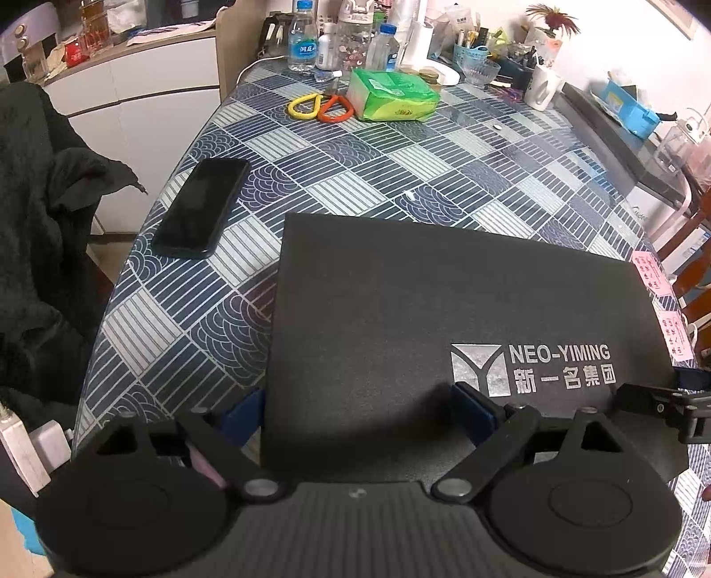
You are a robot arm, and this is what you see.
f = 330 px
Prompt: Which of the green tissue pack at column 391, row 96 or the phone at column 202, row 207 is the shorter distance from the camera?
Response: The phone.

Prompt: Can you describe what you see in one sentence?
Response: A large flat black item with silver lettering lies on a table with a blue and white patterned cloth, with a phone, scissors, bottles and other household items around it.

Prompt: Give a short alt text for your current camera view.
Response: Cluttered table seen from a robot gripper

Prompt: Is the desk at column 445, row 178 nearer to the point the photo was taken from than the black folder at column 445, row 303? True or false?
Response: False.

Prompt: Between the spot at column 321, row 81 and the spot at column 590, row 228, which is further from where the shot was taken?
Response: The spot at column 321, row 81.

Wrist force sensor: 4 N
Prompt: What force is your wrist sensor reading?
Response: 4 N

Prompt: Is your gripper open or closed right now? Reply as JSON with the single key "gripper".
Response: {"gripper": "open"}

